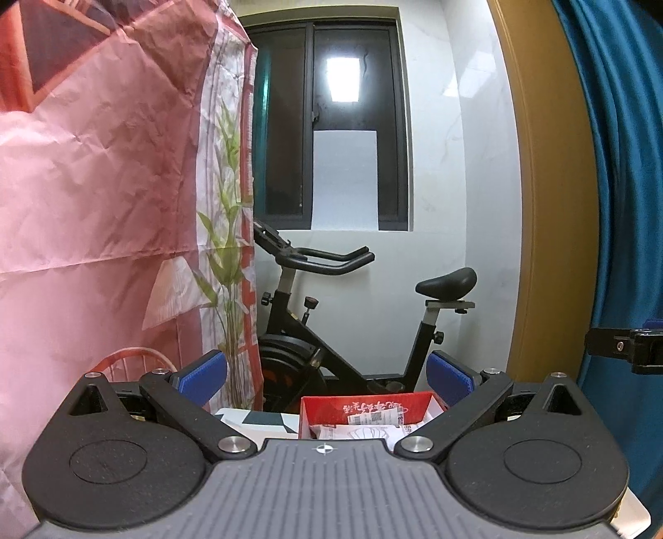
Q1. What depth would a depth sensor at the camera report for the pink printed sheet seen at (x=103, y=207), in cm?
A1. 34.8 cm

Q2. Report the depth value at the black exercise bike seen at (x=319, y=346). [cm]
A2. 118.7 cm

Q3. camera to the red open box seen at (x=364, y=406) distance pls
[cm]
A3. 64.1 cm

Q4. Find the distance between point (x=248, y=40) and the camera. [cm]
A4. 82.0 cm

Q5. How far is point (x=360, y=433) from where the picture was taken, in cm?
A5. 57.2 cm

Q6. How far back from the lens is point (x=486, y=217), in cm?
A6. 111.0 cm

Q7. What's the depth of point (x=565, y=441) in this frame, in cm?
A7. 4.6 cm

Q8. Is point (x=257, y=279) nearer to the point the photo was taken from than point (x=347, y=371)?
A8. No

